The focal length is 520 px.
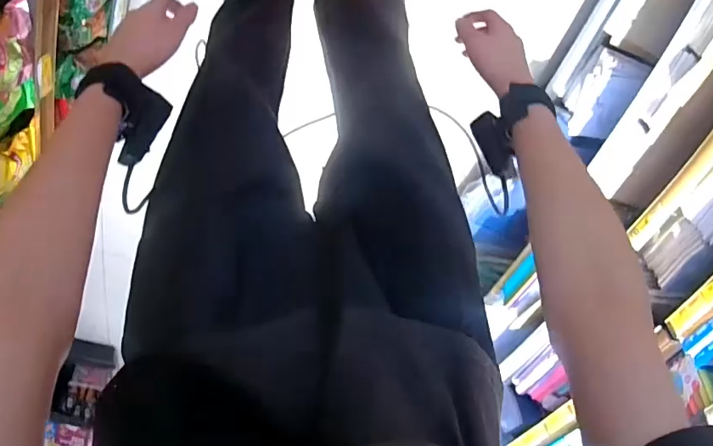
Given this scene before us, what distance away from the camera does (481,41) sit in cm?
52.6

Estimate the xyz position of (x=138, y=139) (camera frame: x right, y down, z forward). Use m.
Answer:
(-0.195, -0.074, 0.434)

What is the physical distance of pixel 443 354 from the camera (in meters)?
0.43

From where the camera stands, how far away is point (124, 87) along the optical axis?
1.310 ft

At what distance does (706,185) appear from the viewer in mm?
835

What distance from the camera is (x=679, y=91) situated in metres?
0.90

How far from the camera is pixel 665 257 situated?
0.93 meters

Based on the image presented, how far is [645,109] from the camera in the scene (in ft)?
3.17

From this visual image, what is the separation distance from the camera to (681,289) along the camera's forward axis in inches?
36.54

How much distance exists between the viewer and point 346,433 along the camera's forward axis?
1.183 feet

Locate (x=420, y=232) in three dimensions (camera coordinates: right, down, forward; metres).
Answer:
(0.065, 0.010, 0.528)

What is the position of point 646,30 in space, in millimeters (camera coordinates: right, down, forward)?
(672, -431, 1006)
